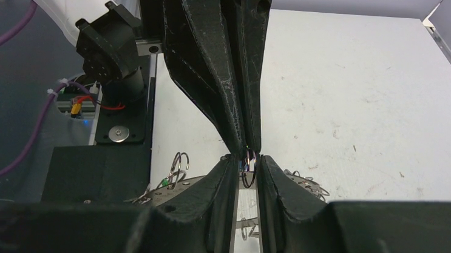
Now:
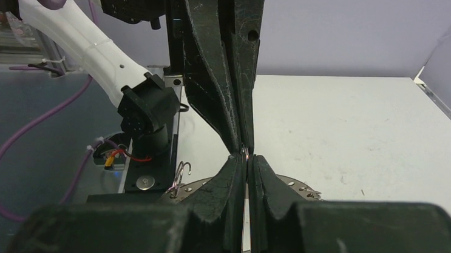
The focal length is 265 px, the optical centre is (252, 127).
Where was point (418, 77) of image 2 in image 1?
[428, 18]
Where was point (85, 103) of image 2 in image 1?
[43, 36]
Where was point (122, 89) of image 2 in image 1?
[77, 24]
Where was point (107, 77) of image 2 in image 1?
[55, 5]
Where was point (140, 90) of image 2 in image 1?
[101, 25]
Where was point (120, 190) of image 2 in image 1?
[91, 142]
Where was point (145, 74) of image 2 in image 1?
[108, 4]
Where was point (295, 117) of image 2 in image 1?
[289, 61]
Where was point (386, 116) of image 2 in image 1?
[389, 64]
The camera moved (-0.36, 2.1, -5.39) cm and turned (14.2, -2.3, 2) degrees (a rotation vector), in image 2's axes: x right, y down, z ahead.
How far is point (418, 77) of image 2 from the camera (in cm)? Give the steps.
Match in image 1: (428, 18)
Lens distortion: small
Corrected for the turn = (428, 18) rotated by (-14.2, 2.3, -2) degrees = (428, 81)
Disparity in x = 428 - 418 = 10 px
Pixels from centre = 428 - 252 = 176 px
Depth = (focal length * move right - pixels from centre * move ahead) / disparity = (265 * (-0.36) - 176 * (-5.39)) / 10 = (-95.4 - (-948.64)) / 10 = 853.24 / 10 = 85.3 cm
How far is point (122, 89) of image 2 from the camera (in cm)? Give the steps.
Match in image 1: (77, 24)
Lens distortion: small
Corrected for the turn = (77, 24) rotated by (-14.2, 2.3, -2) degrees = (99, 101)
Disparity in x = 99 - 122 = -23 px
Pixels from centre = 99 - 252 = -153 px
Depth = (focal length * move right - pixels from centre * move ahead) / disparity = (265 * (-0.36) - (-153) * (-5.39)) / (-23) = (-95.4 - 824.67) / (-23) = -920.07 / (-23) = 40.0 cm
